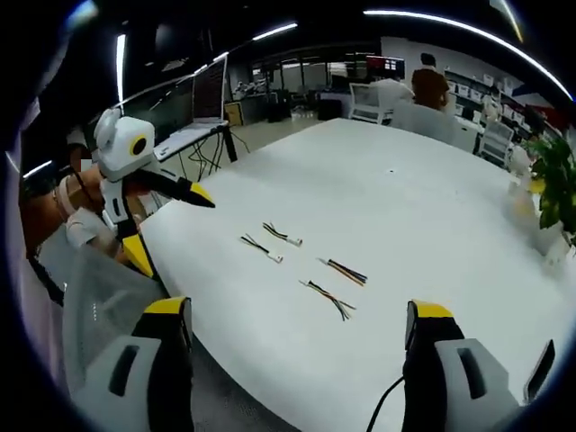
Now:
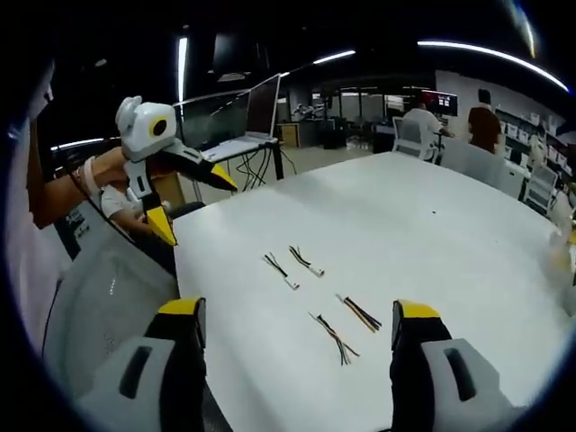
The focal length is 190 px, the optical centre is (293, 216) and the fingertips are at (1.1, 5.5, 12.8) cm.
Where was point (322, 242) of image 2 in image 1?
[293, 213]
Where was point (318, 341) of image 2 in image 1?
[312, 304]
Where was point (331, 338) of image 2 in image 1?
[327, 299]
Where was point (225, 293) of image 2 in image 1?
[213, 282]
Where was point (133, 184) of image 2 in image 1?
[109, 206]
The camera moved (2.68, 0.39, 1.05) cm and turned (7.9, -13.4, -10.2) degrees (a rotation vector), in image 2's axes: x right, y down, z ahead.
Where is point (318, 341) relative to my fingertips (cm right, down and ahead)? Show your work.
Same point in image 1: (312, 304)
Lens distortion: too large to triangulate
Depth: about 19.7 cm
Right of the camera: about 3.0 cm
Down from the camera: about 15.5 cm
From the fingertips = (right, down, depth) - fingertips = (3.0, 15.5, 19.7) - (1.1, 5.5, 12.8) = (1.9, 10.0, 6.9) cm
Between the fingers? no
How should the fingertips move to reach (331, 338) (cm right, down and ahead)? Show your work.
Same point in image 1: (327, 299)
Lens distortion: too large to triangulate
Depth: about 19.8 cm
Right of the camera: about 4.7 cm
Down from the camera: about 15.3 cm
From the fingertips = (right, down, depth) - fingertips = (4.7, 15.3, 19.8) - (1.1, 5.5, 12.8) = (3.6, 9.8, 7.0) cm
Between the fingers? no
